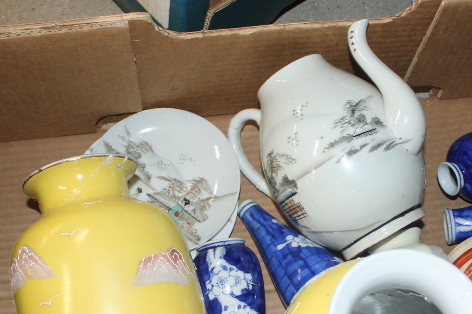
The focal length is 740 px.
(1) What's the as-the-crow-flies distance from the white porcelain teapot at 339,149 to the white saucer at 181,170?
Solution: 160 millimeters
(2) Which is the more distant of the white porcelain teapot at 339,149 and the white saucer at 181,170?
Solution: the white saucer
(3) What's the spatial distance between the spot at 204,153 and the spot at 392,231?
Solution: 181 millimeters
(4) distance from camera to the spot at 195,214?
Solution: 623 millimeters
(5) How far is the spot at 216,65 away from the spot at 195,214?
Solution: 123 millimeters
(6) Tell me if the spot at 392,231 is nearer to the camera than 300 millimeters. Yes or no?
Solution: no
